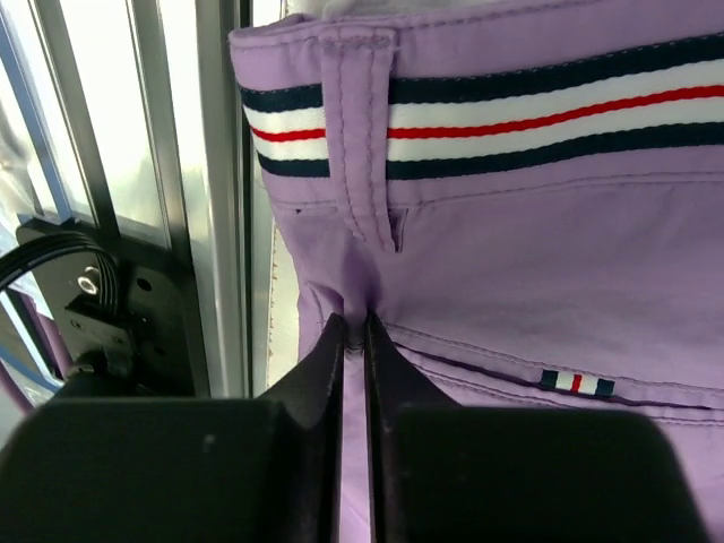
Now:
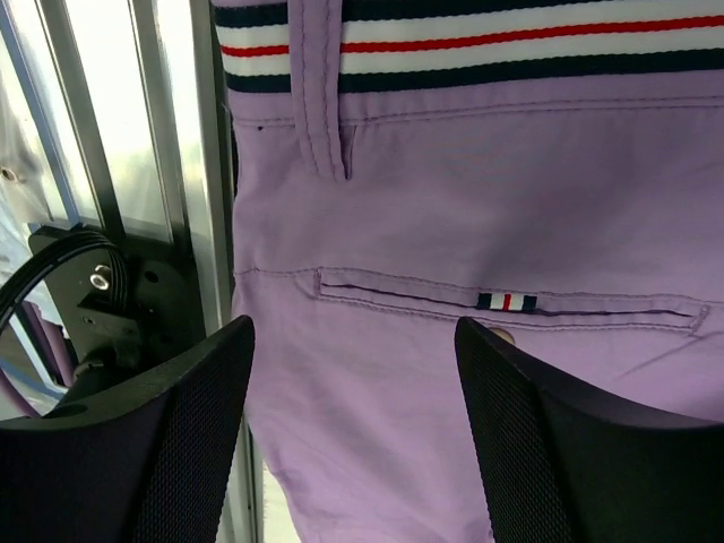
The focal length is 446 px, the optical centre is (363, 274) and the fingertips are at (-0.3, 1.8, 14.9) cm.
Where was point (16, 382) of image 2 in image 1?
[13, 372]
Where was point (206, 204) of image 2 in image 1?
[209, 215]
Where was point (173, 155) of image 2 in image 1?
[173, 164]
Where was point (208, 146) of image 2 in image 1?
[212, 159]
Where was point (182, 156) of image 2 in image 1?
[183, 165]
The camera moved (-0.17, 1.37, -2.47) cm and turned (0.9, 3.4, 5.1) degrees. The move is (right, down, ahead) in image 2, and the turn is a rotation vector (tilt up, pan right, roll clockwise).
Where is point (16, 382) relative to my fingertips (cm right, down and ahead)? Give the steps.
Same point in image 1: (13, 372)
Lens distortion: small
Corrected for the turn = (13, 372) rotated by (-0.9, -3.4, -5.1) degrees = (-22, 418)
Parallax in x = -22 - 16 = -38 px
Pixels from centre = -22 - 363 = -385 px
Depth = (focal length · move right - pixels from centre · move ahead) / parallax = (446 · (-0.17) - (-385) · (-2.47)) / (-38) = (-75.82 - 950.95) / (-38) = -1026.77 / (-38) = 27.0 cm
Right of the camera ≈ -21.3 cm
Down from the camera ≈ 6.7 cm
Offset = (right, down, depth) - fingertips = (-21.3, 6.7, 27.0) - (-0.3, 1.8, 14.9) = (-21.0, 4.9, 12.1) cm
Would the fingertips close on that exact spot? no
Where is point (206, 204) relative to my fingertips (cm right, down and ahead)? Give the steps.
Same point in image 1: (209, 215)
Lens distortion: small
Corrected for the turn = (209, 215) rotated by (-0.9, -3.4, -5.1) degrees = (175, 236)
Parallax in y = 236 - 204 = 32 px
Pixels from centre = 236 - 274 = -38 px
Depth = (focal length · move down - pixels from centre · move ahead) / parallax = (446 · 1.37 - (-38) · (-2.47)) / 32 = (611.02 - 93.86) / 32 = 517.16 / 32 = 16.2 cm
Right of the camera = (x - centre x) · depth / focal length = (206 - 363) · 16.2 / 446 = -5.7 cm
Down from the camera = (y - centre y) · depth / focal length = (204 - 274) · 16.2 / 446 = -2.5 cm
Offset = (right, down, depth) - fingertips = (-5.7, -2.5, 16.2) - (-0.3, 1.8, 14.9) = (-5.4, -4.3, 1.3) cm
Would the fingertips close on that exact spot? no
